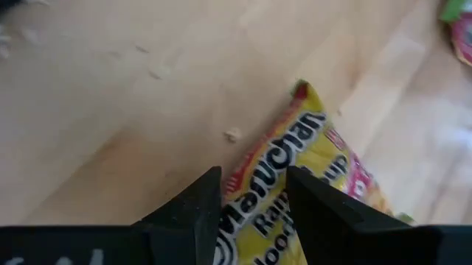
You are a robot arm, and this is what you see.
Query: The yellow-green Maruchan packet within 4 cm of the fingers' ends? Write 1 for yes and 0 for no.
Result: 1
